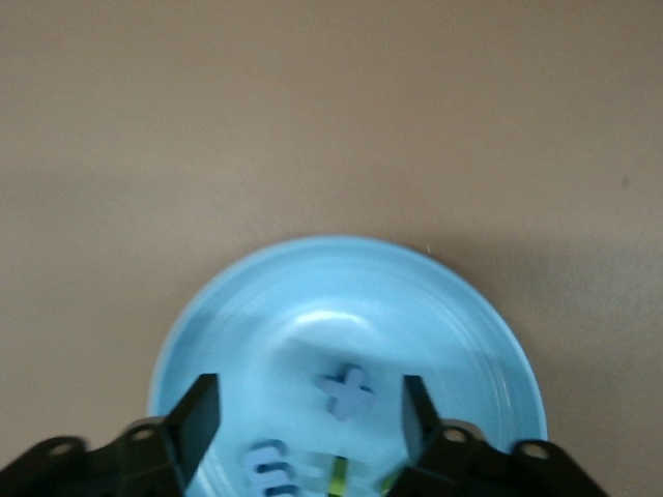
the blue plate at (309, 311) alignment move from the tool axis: 0.4 cm left, 2.6 cm up
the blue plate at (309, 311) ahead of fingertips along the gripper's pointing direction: 5.7 cm
